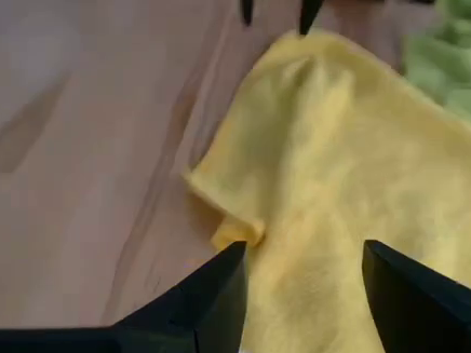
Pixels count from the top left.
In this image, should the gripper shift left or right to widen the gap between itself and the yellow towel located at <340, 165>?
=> left
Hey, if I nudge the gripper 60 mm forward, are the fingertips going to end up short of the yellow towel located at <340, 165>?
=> yes
